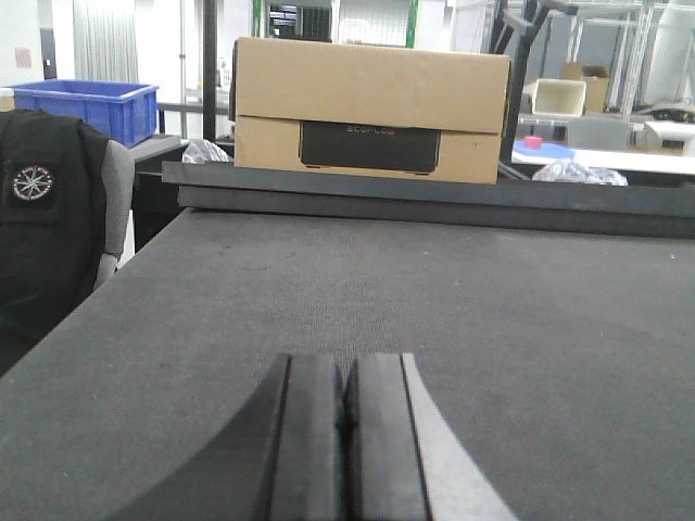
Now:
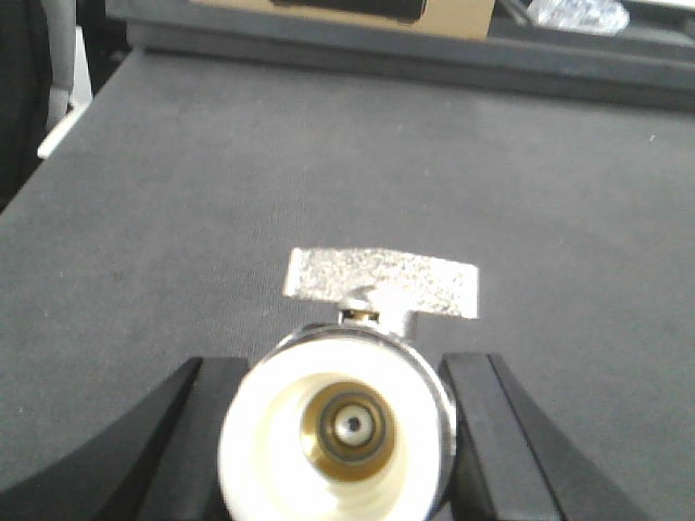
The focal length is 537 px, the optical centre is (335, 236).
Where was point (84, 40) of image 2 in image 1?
[133, 219]
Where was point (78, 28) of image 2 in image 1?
[130, 210]
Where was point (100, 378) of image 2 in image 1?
[145, 447]
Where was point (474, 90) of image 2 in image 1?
[491, 227]
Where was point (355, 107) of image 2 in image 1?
[382, 241]
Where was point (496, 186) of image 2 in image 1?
[527, 294]
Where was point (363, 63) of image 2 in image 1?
[386, 209]
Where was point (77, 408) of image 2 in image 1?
[121, 473]
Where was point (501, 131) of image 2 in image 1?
[523, 255]
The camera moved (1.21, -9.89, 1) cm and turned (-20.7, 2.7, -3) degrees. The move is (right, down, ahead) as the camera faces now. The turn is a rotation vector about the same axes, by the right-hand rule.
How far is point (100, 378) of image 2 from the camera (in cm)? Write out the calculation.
In image 1: (145, 447)
Lens distortion: small
With the camera's turn undone = (145, 447) rotated by (20.7, -2.7, 3) degrees = (124, 235)
Parallax in y = 235 - 378 = -143 px
Pixels from centre = 235 - 236 = -1 px
Depth = (focal length × move down - pixels from centre × move ahead) / parallax = (537 × (-9.89) - (-1) × 1) / (-143) = (-5310.93 - (-1)) / (-143) = -5309.93 / (-143) = 37.1 cm
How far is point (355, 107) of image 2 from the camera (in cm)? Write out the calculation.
In image 1: (382, 241)
Lens distortion: small
With the camera's turn undone = (382, 241) rotated by (20.7, -2.7, 3) degrees = (364, 41)
Parallax in y = 41 - 107 = -66 px
Pixels from centre = 41 - 236 = -195 px
Depth = (focal length × move down - pixels from centre × move ahead) / parallax = (537 × (-9.89) - (-195) × 1) / (-66) = (-5310.93 - (-195)) / (-66) = -5115.93 / (-66) = 77.5 cm
